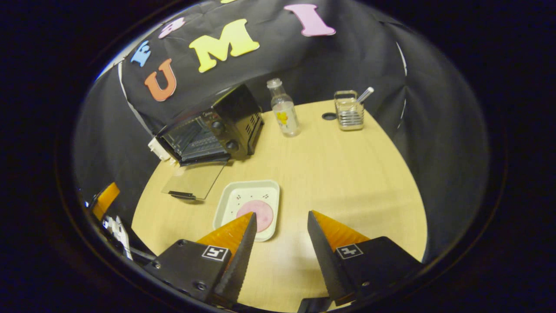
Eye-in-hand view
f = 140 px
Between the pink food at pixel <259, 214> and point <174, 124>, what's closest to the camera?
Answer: pink food at pixel <259, 214>
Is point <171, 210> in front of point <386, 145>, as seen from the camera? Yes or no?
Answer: no
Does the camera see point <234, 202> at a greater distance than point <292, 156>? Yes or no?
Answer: no
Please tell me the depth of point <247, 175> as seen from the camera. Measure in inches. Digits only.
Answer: 13.3
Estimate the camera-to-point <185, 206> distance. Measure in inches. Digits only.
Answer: 13.1
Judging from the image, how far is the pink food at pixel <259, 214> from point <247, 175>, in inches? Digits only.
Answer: 4.9
